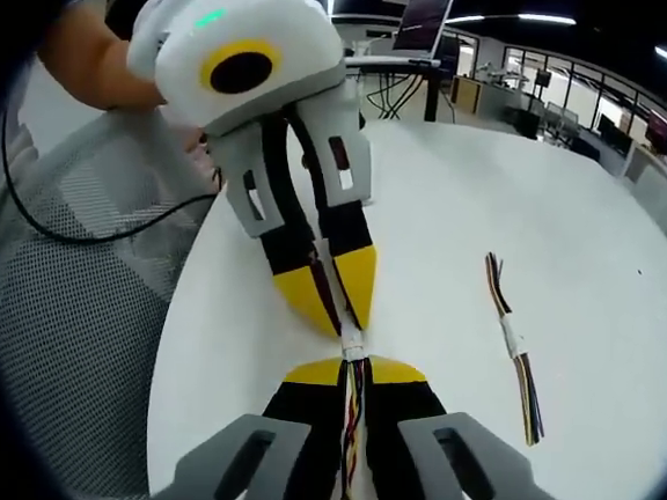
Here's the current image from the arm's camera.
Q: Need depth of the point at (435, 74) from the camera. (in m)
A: Around 0.427 m.
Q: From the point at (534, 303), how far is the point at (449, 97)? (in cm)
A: Around 548.4 cm.
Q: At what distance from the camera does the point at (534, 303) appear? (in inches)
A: That's 5.8 in.
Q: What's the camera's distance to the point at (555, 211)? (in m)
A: Depth: 0.237 m.
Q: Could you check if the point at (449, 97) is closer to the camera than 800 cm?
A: yep
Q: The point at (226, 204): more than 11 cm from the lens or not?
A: yep
